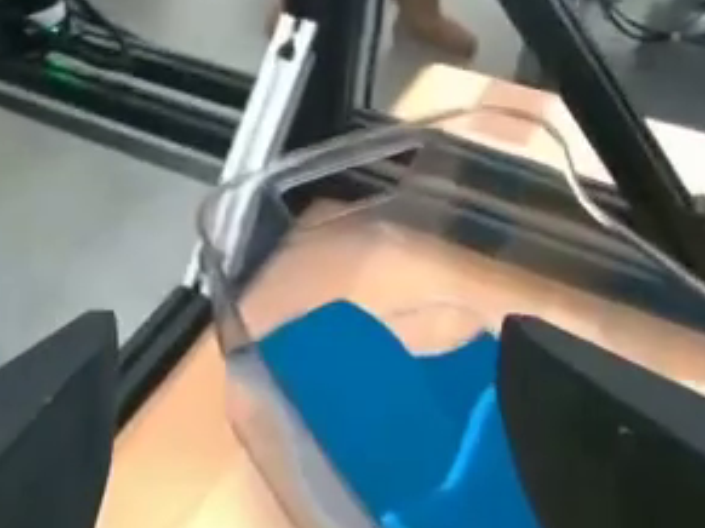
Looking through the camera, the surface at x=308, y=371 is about 34.7 centimeters away.
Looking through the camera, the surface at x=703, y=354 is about 41.1 centimeters away.
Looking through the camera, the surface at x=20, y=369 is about 8.3 centimeters away.
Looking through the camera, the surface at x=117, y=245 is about 160.6 centimeters away.
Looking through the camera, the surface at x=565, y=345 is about 9.8 centimeters away.
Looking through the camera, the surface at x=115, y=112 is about 50.3 centimeters away.
